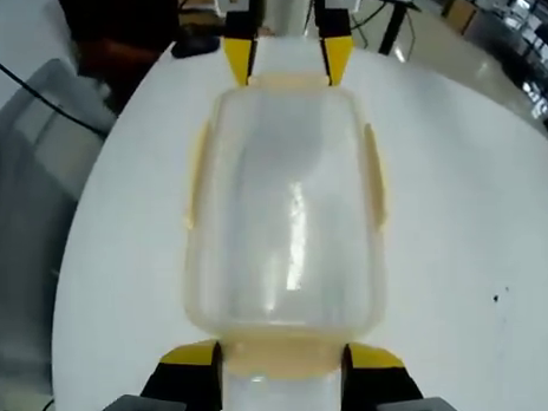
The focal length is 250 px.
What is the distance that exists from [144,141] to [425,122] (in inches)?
17.25

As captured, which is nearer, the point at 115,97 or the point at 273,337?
the point at 273,337

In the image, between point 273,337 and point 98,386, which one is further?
point 98,386

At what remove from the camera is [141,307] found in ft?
0.715

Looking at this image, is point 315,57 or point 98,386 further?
point 315,57

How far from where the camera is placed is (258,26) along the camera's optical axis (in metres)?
0.151

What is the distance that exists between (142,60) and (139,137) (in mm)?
412

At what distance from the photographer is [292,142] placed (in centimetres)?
20.8

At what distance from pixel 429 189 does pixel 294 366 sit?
0.953ft

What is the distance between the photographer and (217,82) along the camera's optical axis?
37.0cm

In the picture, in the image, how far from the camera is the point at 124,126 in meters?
0.330

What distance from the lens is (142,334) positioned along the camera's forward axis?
20.5 cm

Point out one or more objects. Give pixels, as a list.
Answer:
- yellow side latches [372,177]
- container [286,219]
- grey chair [2,242]

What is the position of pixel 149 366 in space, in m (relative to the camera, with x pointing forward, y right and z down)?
(0.191, -0.128, 0.158)

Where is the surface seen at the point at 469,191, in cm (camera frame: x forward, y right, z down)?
(29.4, 29.3, -3.0)

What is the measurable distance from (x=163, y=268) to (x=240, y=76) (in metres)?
0.197

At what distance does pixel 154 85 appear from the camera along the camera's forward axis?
0.375m

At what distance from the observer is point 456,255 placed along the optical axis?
25.0 centimetres
